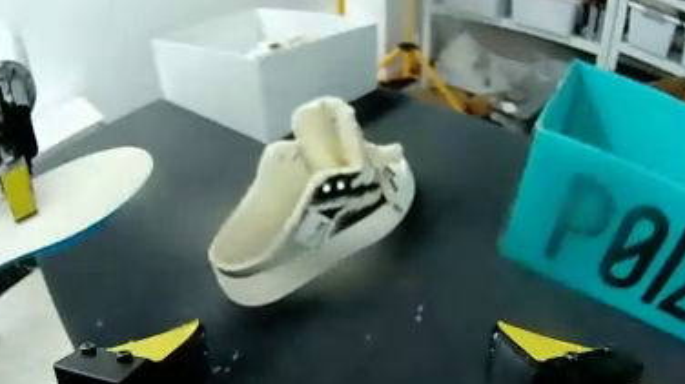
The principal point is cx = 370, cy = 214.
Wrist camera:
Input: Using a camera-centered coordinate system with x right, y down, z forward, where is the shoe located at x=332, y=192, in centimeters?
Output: (-1.9, -0.5, 35.6)
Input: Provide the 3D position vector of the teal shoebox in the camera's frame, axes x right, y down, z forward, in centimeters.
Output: (25.3, 0.8, 25.5)
